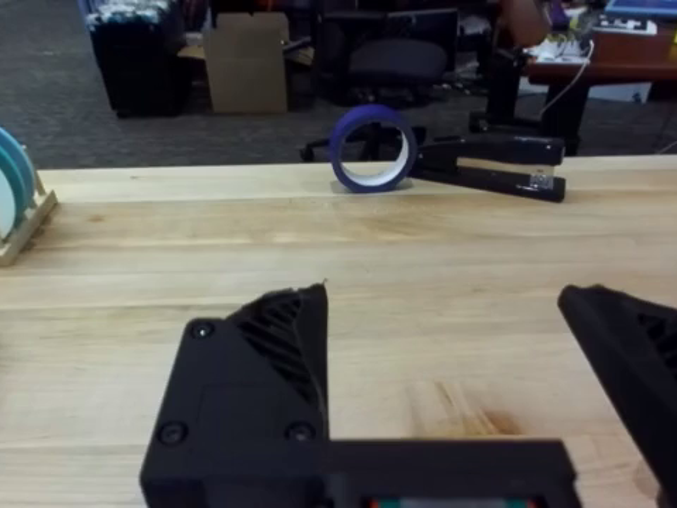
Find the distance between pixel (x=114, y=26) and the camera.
The distance between the lens and pixel (x=114, y=26) is 2.756 metres.

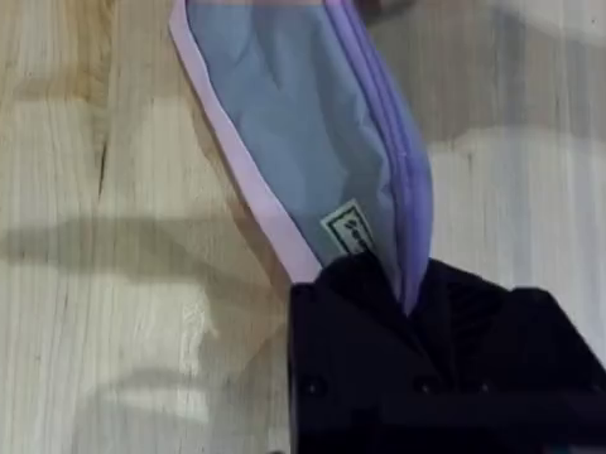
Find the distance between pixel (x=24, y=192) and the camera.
The distance between the lens and pixel (x=24, y=192) is 0.224 metres.

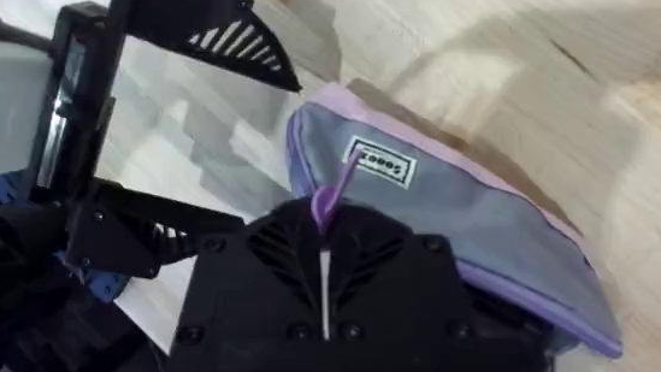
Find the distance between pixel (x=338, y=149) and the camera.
The distance between the lens and pixel (x=338, y=149) is 0.248 metres.

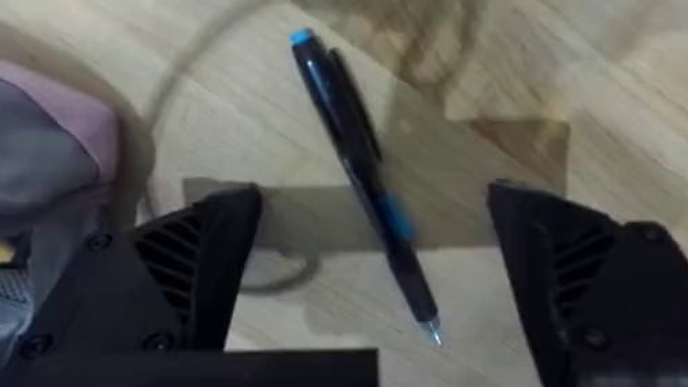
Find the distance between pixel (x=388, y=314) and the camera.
The distance between the lens and pixel (x=388, y=314) is 0.227 metres.

